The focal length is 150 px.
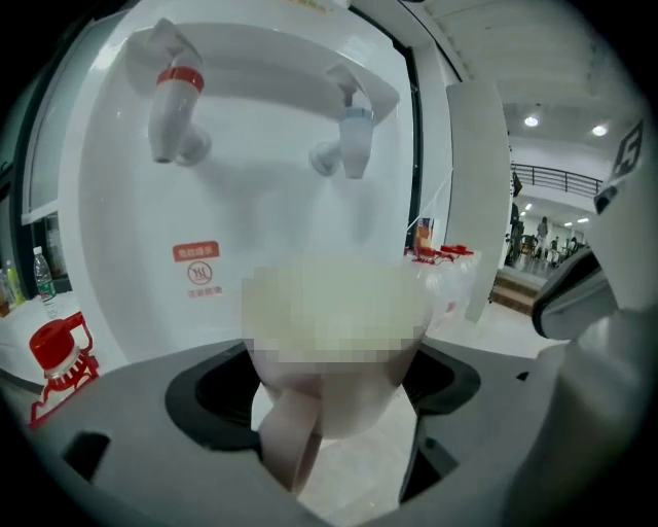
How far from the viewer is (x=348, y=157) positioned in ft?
0.289

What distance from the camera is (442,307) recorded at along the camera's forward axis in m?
0.552

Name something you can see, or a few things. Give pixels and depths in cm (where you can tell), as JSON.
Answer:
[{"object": "blue tap", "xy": [350, 145], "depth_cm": 8.4}, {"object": "cup", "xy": [339, 396]}, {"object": "dispenser", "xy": [258, 248], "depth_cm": 11.1}]

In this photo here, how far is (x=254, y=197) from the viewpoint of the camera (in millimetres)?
99

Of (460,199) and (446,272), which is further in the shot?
(460,199)

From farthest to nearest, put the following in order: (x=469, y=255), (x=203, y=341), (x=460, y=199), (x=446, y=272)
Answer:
(x=460, y=199) > (x=469, y=255) > (x=446, y=272) > (x=203, y=341)

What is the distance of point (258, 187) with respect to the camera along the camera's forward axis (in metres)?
0.099

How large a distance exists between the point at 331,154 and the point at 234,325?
0.539 ft

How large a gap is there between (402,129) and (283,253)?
168mm

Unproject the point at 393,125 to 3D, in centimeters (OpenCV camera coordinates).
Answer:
(6.4, -13.9, 11.8)

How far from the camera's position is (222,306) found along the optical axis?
0.104 m

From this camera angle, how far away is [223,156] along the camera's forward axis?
8.0cm

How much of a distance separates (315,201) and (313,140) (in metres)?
0.052

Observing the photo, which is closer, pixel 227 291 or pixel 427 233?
pixel 227 291

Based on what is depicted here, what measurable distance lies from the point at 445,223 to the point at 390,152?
117.3 cm

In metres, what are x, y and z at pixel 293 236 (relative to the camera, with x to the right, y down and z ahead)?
(-0.029, -0.023, 0.123)

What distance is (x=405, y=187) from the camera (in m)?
0.139

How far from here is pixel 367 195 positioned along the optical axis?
0.147 meters
